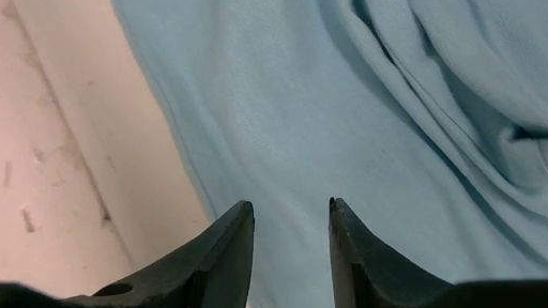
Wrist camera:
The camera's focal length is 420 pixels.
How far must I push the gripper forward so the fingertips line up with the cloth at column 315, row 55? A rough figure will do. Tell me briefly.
133 mm ahead.
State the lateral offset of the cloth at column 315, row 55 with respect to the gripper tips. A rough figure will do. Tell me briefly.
11 mm to the right.
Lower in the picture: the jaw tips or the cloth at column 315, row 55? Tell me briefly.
The jaw tips are lower in the picture.
